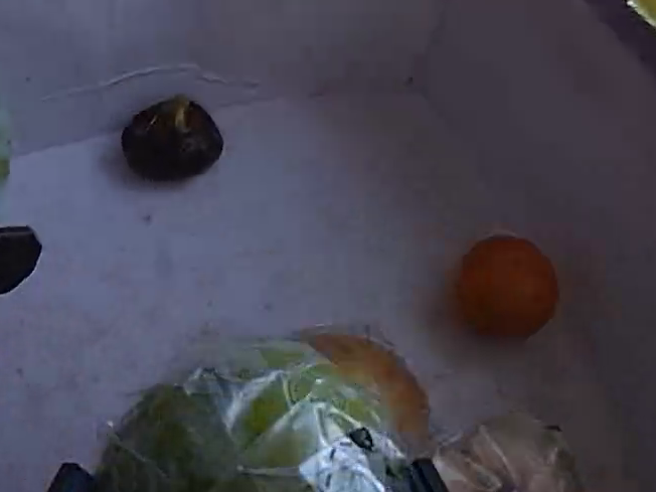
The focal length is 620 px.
Question: A bar sliding in from the right side of the image would reach which one last, the dark fruit at (170, 142) or the orange at (505, 288)?
Answer: the dark fruit

Question: If x increases rightward in the image, is the image x of the dark fruit at (170, 142) minus the image x of the orange at (505, 288) negative or positive?
Answer: negative

